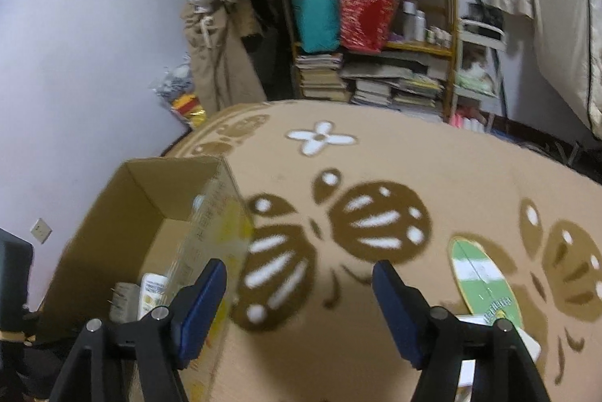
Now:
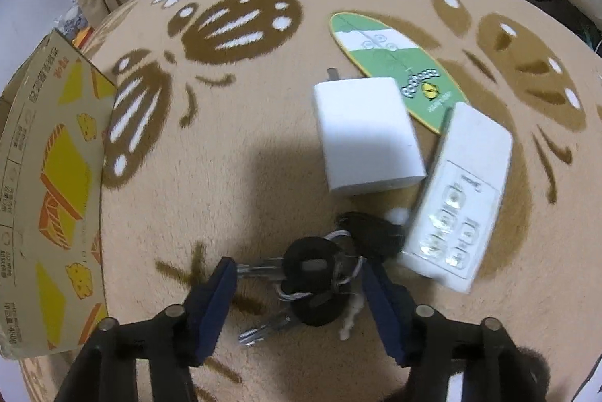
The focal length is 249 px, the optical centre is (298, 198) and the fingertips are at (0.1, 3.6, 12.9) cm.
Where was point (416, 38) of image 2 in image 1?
[502, 265]
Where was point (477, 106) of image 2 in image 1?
[526, 326]
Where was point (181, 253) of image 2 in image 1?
out of view
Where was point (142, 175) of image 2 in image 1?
[280, 335]
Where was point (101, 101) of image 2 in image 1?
[243, 242]
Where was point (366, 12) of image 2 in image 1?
[475, 236]
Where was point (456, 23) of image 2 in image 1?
[531, 244]
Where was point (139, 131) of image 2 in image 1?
[282, 293]
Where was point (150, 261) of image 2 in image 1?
[274, 400]
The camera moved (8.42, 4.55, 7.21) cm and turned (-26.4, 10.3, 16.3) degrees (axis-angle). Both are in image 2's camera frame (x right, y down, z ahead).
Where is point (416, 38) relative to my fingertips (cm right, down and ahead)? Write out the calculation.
Match in image 1: (502, 265)
Lens distortion: too large to triangulate
Estimated depth: about 15.6 cm
Right of the camera: about 9.7 cm
Down from the camera: about -13.2 cm
Offset = (right, down, depth) - fingertips = (9.7, -13.2, 15.6) - (0.1, 3.6, 12.9) = (9.6, -16.8, 2.7) cm
Between the fingers? no
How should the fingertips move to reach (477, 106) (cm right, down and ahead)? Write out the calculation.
Match in image 1: (526, 326)
Lens distortion: too large to triangulate
Estimated depth: about 13.6 cm
Right of the camera: about 12.9 cm
Down from the camera: about -6.6 cm
Offset = (right, down, depth) - fingertips = (12.9, -6.6, 13.6) - (0.1, 3.6, 12.9) = (12.8, -10.2, 0.7) cm
Between the fingers? no
